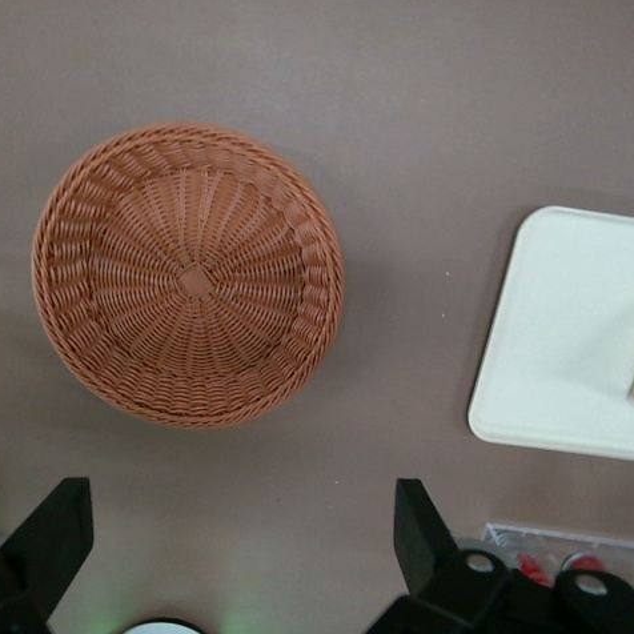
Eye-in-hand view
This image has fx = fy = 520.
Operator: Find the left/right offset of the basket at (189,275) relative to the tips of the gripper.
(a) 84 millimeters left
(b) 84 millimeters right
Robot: a
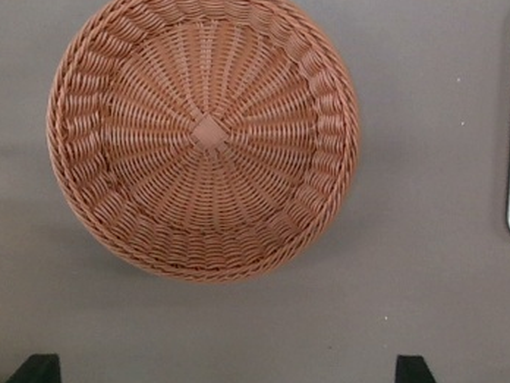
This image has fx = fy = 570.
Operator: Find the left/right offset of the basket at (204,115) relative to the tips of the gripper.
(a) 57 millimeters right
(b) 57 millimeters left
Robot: b
